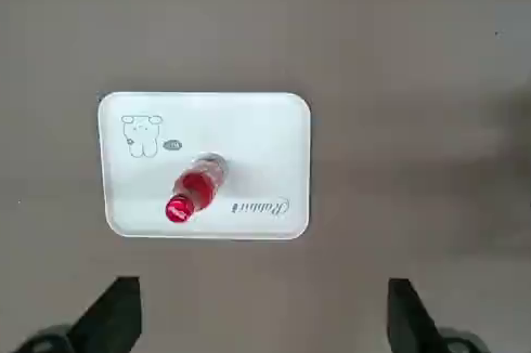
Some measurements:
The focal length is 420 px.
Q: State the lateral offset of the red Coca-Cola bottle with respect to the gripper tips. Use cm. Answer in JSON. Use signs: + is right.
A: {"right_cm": -10.6}
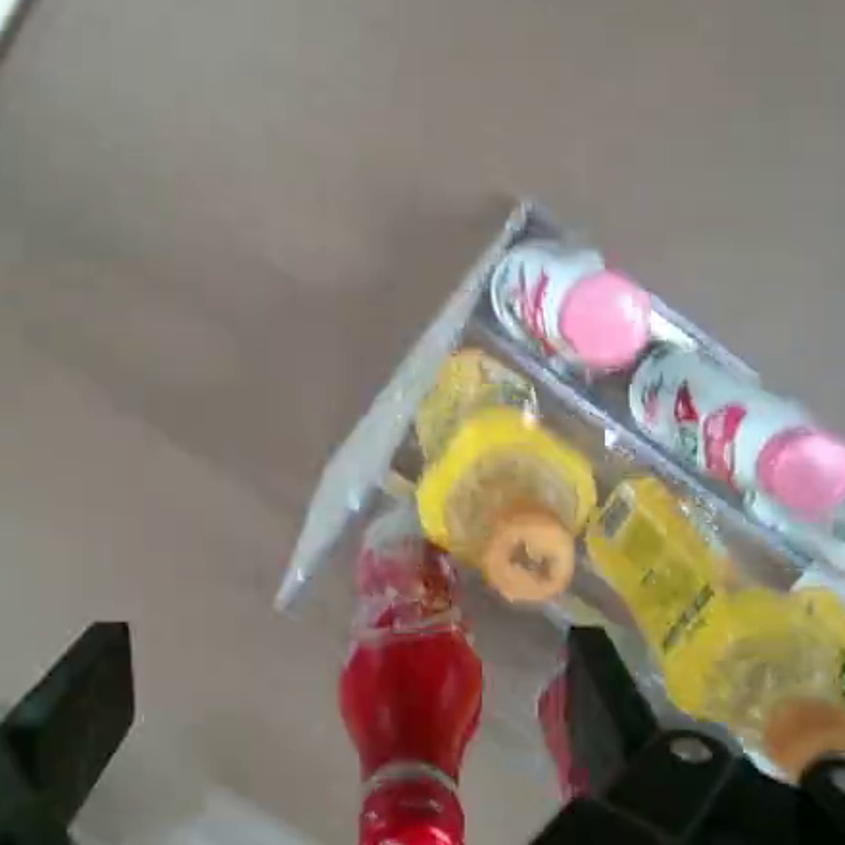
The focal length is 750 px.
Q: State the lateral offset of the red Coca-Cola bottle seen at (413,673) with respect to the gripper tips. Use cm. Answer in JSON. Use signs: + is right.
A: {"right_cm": 1.4}
